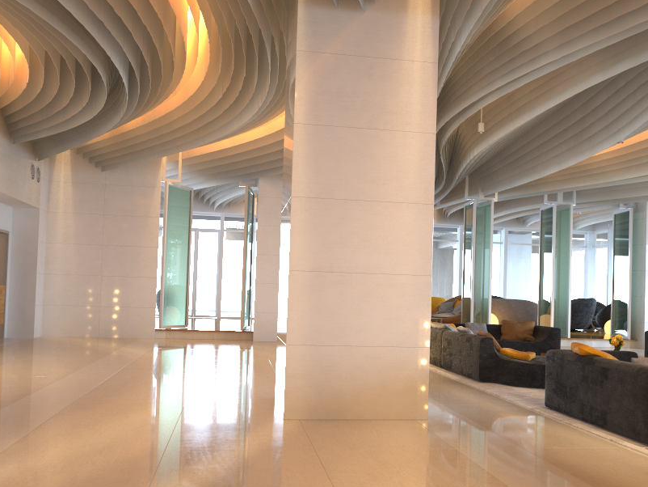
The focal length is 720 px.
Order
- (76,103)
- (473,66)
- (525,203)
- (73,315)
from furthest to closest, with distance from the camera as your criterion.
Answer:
(525,203) > (73,315) > (76,103) > (473,66)

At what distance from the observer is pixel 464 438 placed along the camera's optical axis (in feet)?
17.6

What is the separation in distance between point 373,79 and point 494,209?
15159mm

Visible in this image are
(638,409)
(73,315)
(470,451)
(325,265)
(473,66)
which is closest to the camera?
(470,451)

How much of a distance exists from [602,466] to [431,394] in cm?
331

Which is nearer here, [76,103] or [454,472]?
[454,472]

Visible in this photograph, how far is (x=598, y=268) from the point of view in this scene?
79.3 feet

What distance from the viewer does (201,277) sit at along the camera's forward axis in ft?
75.4

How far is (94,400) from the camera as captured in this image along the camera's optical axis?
681 centimetres

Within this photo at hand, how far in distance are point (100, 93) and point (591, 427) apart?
777cm

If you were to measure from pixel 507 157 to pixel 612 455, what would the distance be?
33.9 ft

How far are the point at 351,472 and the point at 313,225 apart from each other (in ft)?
7.93

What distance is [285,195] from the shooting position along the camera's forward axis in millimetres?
6824

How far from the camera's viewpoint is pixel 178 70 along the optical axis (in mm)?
10241

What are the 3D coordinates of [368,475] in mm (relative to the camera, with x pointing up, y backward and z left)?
(-1369, -4180, -265)

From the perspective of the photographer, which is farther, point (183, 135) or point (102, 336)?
point (102, 336)

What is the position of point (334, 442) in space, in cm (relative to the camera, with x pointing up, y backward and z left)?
(-143, -511, -7)

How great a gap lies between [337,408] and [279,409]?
698mm

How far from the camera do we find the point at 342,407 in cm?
604

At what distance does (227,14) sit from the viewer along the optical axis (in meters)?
7.44

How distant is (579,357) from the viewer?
6231 millimetres

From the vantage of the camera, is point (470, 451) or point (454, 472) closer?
point (454, 472)

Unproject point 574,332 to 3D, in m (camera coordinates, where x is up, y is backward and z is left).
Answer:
(-2.54, -20.14, -7.18)
